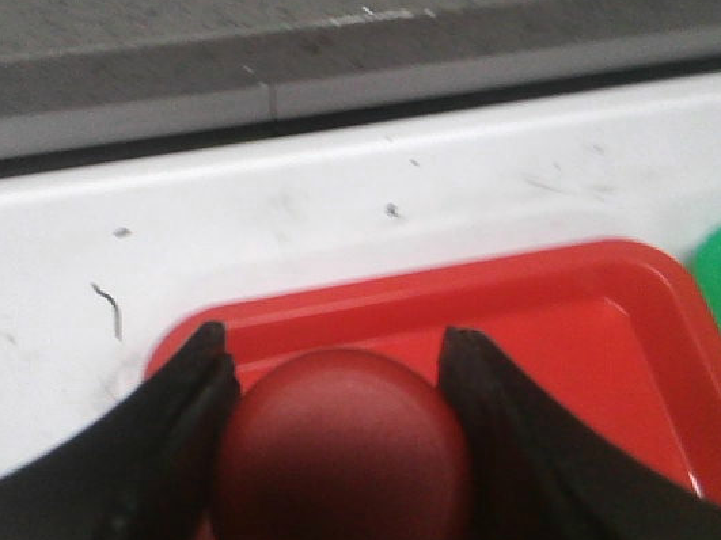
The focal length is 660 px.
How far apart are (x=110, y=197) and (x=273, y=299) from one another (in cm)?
12.4

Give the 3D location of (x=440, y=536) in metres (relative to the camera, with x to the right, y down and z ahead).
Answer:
(0.011, 0.036, 0.094)

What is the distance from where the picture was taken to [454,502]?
0.313 feet

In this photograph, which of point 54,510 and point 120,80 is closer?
point 54,510

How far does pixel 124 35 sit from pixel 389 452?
259 millimetres

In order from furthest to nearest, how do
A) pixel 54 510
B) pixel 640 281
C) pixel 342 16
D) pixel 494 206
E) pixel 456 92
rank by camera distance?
pixel 456 92 → pixel 494 206 → pixel 640 281 → pixel 342 16 → pixel 54 510

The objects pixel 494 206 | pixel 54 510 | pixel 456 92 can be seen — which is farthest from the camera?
pixel 456 92

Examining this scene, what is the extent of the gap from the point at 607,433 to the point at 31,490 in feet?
0.979

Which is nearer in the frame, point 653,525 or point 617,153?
point 653,525

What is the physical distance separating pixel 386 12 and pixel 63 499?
281mm

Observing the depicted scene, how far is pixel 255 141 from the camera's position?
0.386 meters

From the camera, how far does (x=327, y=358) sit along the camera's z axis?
10.2 centimetres

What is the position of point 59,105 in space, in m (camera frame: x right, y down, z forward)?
(-0.146, -0.080, 0.317)

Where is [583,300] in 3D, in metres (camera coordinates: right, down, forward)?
(0.113, 0.015, 0.345)

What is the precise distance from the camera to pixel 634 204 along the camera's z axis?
0.378 m

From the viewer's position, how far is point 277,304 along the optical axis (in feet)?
1.008

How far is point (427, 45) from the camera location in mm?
333

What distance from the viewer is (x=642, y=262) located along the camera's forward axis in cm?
32.8

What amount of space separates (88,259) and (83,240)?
0.040 ft

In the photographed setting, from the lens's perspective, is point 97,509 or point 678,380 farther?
point 678,380

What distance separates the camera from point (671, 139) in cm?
40.0

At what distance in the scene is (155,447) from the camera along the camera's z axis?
79 mm

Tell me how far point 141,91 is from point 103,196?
2.86 inches
